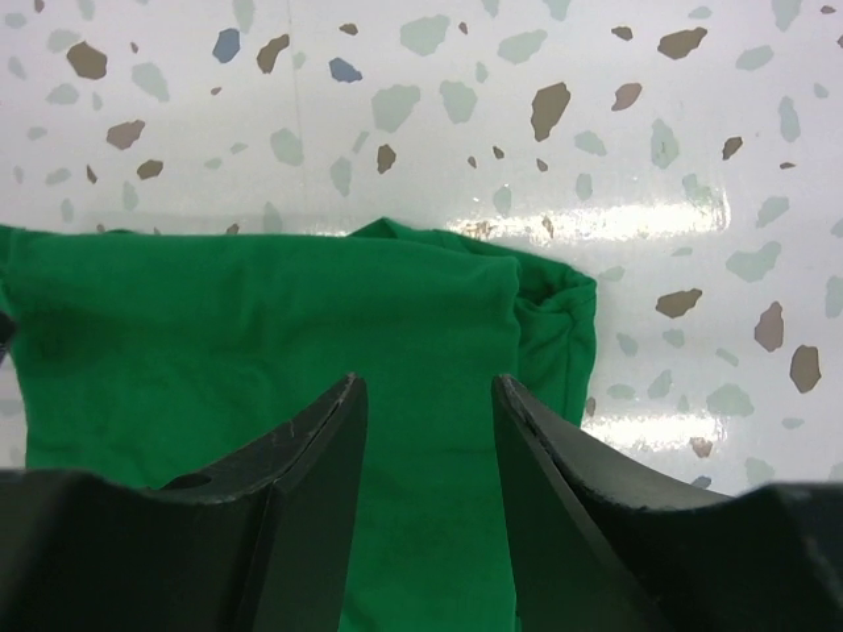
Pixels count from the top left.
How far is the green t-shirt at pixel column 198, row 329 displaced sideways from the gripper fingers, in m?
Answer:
left 0.096
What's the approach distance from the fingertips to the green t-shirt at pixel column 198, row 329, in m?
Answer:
0.053
